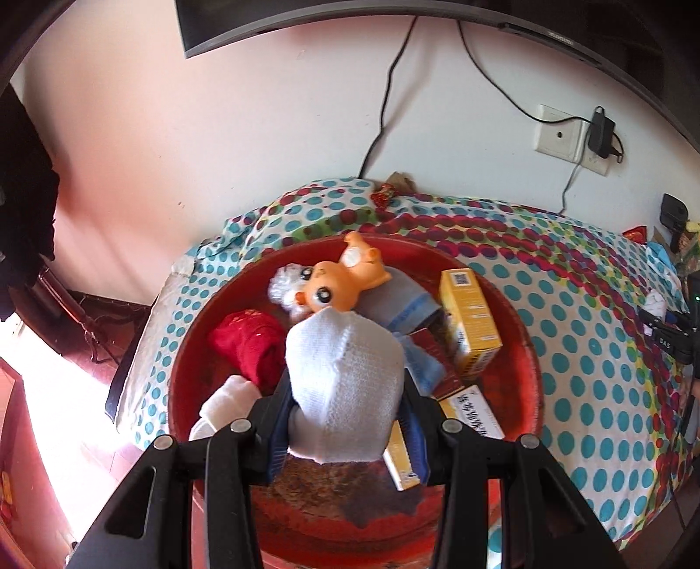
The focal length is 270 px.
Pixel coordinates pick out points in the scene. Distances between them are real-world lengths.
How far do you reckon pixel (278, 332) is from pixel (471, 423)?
approx 0.164 m
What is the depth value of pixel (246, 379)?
The depth is 0.204 m.
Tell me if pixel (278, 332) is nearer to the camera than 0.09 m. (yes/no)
no
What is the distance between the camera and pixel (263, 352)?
That's 0.189 m.
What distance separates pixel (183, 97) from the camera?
0.322 m or so.
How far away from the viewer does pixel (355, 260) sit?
That's 0.216 m.
